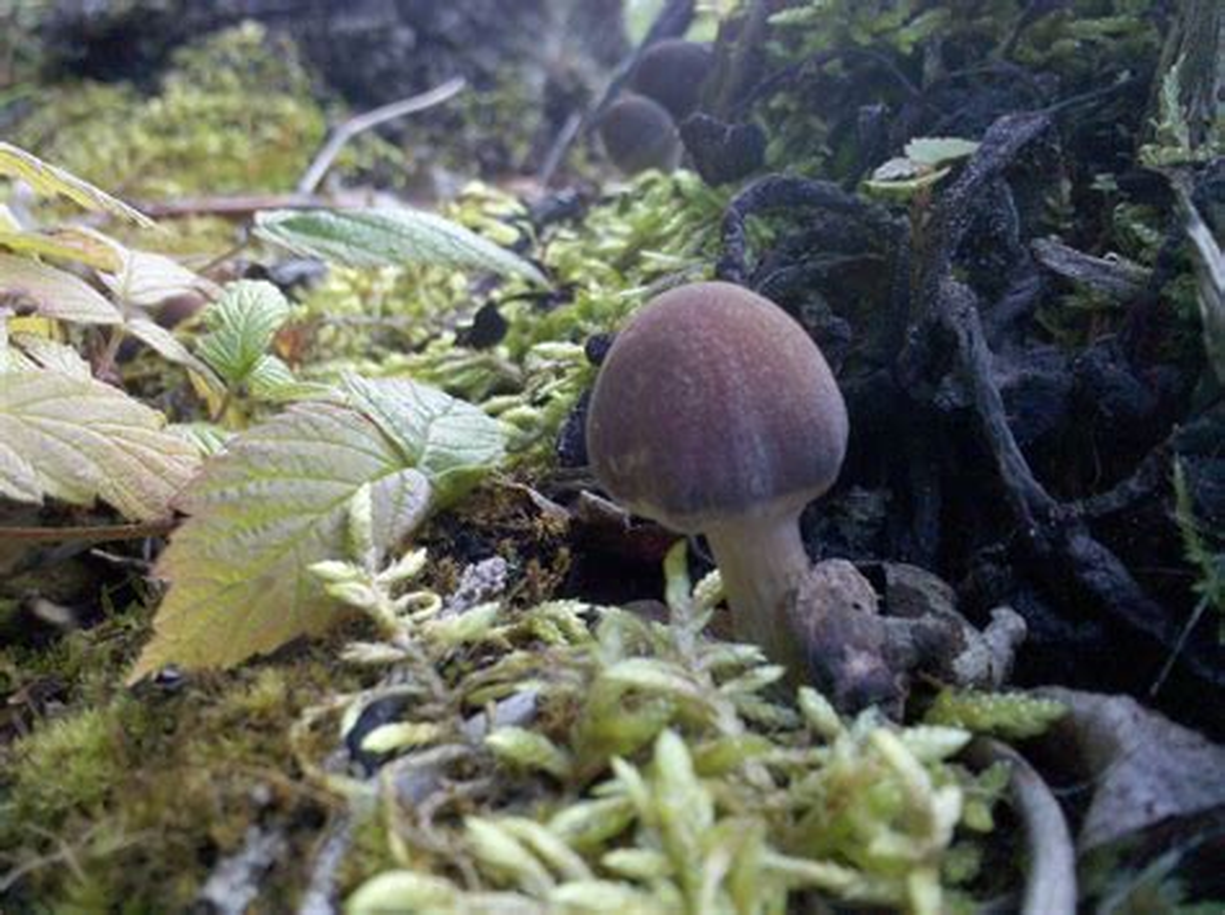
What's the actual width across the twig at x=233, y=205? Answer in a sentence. Side to side, the width of the twig at x=233, y=205 is about 0.5 cm.
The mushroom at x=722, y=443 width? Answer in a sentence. A grasp on the mushroom at x=722, y=443 requires a jaw opening of about 2.8 cm.
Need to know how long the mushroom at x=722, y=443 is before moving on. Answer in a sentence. A ruler laid along the mushroom at x=722, y=443 would read about 4.4 cm.
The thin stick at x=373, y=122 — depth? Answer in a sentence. The thin stick at x=373, y=122 appears at a camera distance of 39.5 cm.
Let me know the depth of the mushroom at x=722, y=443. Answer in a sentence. From the look of it, the mushroom at x=722, y=443 is 19.0 cm from the camera.
